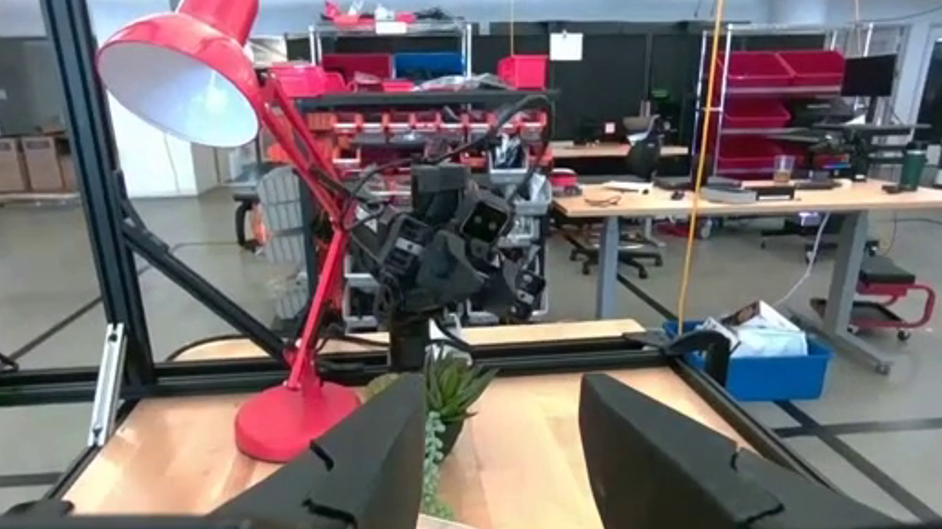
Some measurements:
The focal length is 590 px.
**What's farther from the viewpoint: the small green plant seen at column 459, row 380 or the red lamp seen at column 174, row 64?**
small green plant

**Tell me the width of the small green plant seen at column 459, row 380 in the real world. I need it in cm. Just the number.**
5.7

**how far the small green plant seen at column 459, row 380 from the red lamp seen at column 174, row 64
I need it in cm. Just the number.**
37.1

